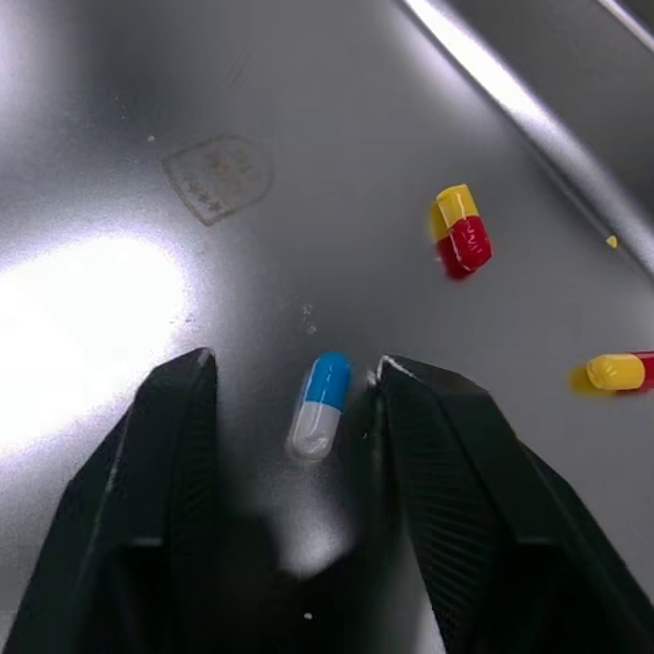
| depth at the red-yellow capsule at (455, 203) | 11.6 cm. |
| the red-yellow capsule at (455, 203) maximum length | 1.9 cm. |
